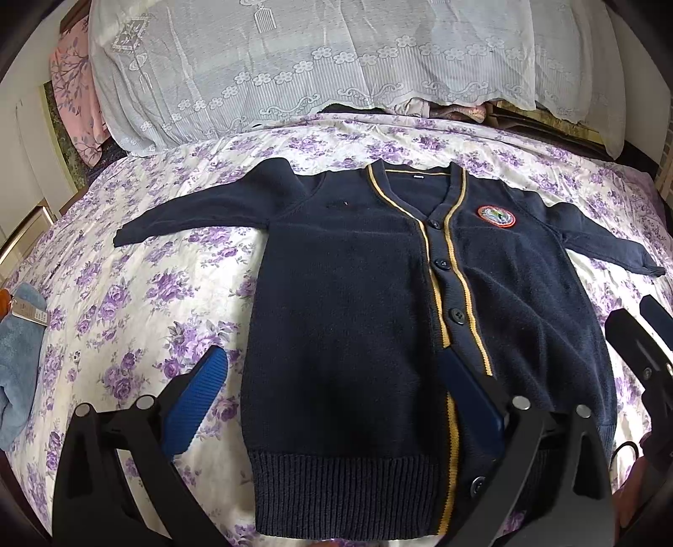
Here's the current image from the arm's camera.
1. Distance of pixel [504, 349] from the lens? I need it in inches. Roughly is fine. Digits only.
6
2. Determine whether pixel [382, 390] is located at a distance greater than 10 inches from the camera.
no
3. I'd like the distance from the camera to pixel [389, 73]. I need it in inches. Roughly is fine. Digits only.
19
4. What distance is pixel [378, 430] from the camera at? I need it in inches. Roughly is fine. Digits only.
5
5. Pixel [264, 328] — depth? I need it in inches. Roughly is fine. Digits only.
7
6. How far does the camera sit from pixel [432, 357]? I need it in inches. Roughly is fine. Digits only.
6
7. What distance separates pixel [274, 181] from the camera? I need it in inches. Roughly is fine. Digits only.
13
